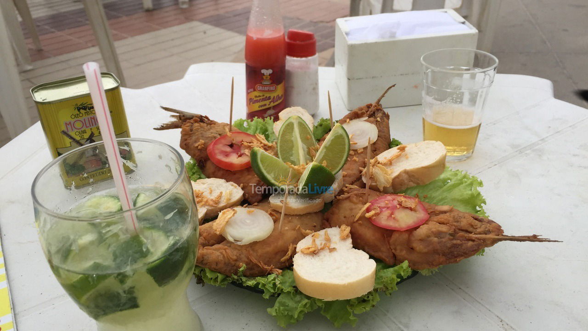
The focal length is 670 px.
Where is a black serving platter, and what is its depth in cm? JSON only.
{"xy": [262, 291], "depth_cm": 47.3}
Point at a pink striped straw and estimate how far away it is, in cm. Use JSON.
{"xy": [109, 139], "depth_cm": 36.6}
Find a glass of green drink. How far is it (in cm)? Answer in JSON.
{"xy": [118, 248], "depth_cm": 38.7}
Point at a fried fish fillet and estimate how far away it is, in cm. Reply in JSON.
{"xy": [415, 240], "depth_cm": 48.1}
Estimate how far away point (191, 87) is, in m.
0.86
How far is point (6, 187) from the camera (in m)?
0.64
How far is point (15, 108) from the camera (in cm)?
94.4
